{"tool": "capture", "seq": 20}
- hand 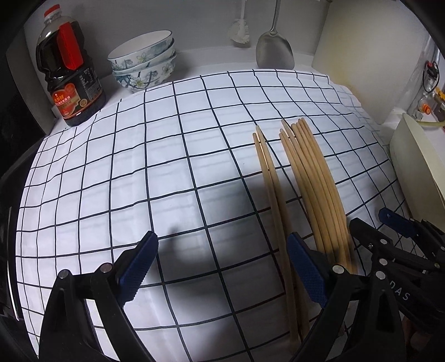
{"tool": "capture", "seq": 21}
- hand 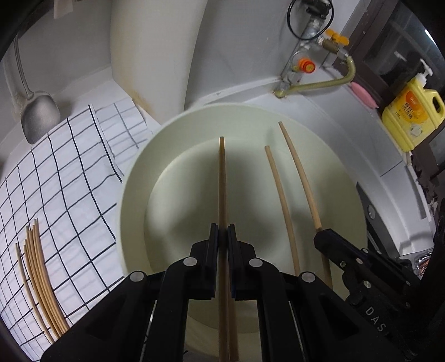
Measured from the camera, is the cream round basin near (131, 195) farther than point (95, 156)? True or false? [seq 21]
False
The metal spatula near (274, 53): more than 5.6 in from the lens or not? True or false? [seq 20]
True
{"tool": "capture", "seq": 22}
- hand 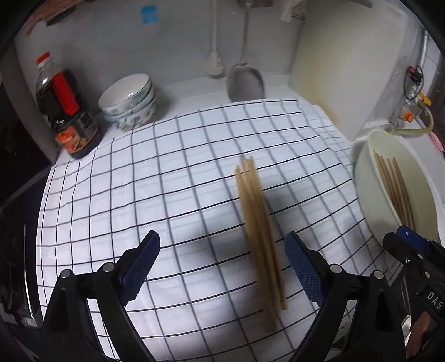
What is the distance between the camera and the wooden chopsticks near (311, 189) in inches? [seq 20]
About 6.4 in
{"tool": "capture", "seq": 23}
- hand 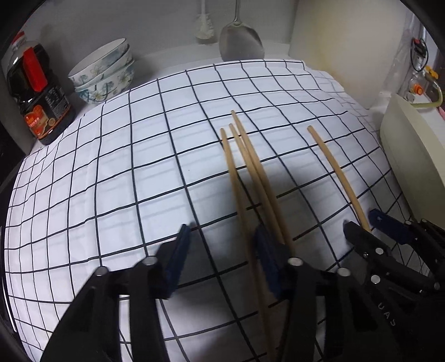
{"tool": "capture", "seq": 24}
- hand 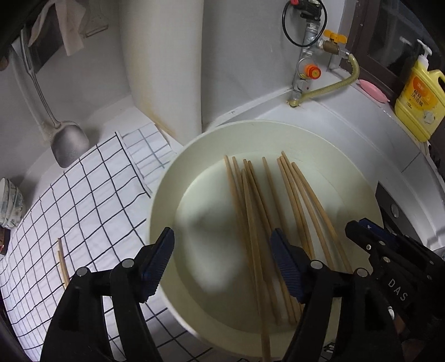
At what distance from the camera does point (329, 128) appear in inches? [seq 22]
About 13.6 in
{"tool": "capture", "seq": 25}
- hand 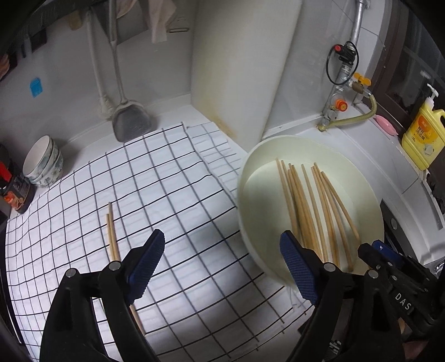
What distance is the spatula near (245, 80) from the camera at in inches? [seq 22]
About 12.6 in
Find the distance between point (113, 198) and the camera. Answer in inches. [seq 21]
About 7.2 in
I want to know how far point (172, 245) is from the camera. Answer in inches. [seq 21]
About 6.4 in
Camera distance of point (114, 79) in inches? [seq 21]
About 11.2 in
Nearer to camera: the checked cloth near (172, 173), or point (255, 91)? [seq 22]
The checked cloth near (172, 173)
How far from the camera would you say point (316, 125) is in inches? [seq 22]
About 13.6 in
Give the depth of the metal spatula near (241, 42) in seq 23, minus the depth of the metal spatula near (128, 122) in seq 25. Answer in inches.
-3.7 in
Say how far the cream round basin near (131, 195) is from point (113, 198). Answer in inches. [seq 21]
About 3.1 in
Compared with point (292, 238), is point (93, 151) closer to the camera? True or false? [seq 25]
False
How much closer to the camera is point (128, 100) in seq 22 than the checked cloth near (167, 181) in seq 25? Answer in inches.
2.9 in
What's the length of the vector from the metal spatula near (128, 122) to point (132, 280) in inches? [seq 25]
About 14.1 in
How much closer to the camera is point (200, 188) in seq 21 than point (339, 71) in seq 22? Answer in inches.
2.5 in
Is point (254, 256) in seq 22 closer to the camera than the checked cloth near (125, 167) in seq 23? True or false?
False
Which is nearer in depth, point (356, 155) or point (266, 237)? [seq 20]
Point (266, 237)
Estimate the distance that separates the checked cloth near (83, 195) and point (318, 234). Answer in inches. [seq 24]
About 15.5 in
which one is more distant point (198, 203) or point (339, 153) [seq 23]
Point (339, 153)
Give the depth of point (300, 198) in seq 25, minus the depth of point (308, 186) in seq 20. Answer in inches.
4.7 in
